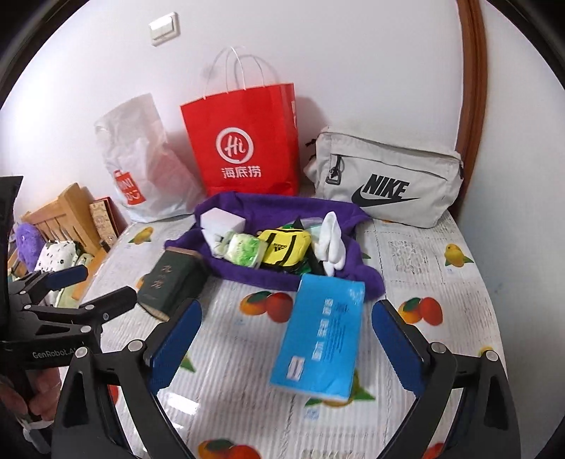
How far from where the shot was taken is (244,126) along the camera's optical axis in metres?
0.391

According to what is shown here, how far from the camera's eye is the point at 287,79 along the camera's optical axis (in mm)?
419

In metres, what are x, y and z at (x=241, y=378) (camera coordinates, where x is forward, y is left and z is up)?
(0.245, 0.061, -0.186)

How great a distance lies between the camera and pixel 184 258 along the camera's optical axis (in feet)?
1.083

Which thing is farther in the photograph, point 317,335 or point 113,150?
point 113,150

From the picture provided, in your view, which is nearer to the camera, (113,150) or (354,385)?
(354,385)

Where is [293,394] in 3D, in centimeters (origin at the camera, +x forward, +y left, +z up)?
(22.6, -0.8, -19.6)

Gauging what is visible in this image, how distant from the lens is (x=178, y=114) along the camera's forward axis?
48.2cm

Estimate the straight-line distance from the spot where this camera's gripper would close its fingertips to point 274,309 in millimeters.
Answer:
208

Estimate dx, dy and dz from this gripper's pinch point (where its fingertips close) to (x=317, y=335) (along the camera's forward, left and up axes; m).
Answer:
(0.099, -0.034, -0.071)

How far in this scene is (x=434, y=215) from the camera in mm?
396

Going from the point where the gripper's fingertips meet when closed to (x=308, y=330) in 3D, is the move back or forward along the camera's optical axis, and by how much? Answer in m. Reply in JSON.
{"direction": "forward", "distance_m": 0.106}

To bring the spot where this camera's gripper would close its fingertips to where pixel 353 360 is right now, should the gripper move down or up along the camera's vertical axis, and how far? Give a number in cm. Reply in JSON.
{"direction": "down", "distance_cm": 9.5}

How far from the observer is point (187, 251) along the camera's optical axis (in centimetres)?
34.1

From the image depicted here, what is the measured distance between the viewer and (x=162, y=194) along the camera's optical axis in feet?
1.479

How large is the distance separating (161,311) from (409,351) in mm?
305

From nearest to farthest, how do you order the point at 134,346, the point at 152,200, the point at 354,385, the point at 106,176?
1. the point at 134,346
2. the point at 354,385
3. the point at 152,200
4. the point at 106,176

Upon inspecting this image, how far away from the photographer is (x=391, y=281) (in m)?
0.334

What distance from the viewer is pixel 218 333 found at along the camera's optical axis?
0.298 m

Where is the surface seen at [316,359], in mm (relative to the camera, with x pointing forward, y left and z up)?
(207, -31, -128)

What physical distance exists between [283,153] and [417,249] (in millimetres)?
334

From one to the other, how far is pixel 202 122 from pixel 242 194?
7.69 inches

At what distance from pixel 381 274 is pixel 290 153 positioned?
0.985 ft

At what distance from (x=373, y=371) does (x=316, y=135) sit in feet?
1.724

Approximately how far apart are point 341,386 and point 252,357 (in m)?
0.135

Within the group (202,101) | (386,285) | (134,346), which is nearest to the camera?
(134,346)

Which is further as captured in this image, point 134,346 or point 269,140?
point 269,140
